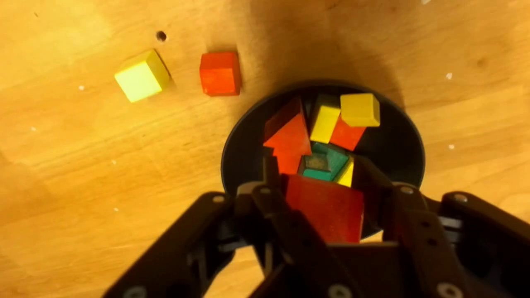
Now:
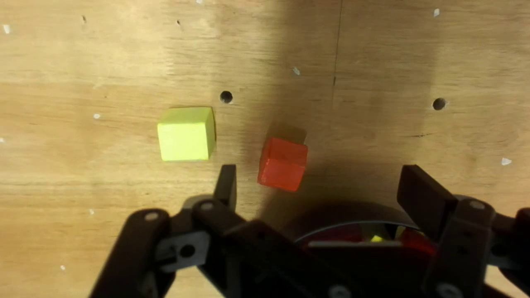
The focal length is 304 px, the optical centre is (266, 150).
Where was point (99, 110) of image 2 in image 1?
[81, 82]
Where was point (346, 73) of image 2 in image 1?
out of view
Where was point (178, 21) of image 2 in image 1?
out of view
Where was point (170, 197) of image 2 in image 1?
[160, 132]
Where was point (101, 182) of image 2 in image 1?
[109, 137]
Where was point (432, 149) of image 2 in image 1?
[349, 14]
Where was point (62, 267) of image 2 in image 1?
[115, 209]
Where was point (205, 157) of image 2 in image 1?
[159, 90]
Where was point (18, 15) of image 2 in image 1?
out of view
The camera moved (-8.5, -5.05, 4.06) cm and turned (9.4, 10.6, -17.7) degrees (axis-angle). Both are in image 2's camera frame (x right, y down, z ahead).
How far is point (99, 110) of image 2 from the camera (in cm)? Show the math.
Same point in image 1: (81, 82)
Lens distortion: small
Corrected for the turn = (81, 82) rotated by (-9.4, -10.6, 17.7) degrees = (30, 60)
Parallax in x = 30 - 99 = -69 px
Pixels from centre = 30 - 266 = -236 px
Depth = (focal length · move right - pixels from centre · move ahead) / parallax = (304 · (-8.5) - (-236) · 4.06) / (-69) = (-2584 - (-958.16)) / (-69) = -1625.84 / (-69) = 23.6 cm
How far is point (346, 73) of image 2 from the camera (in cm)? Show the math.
Same point in image 1: out of view, so can't triangulate
Depth ≈ 22.1 cm
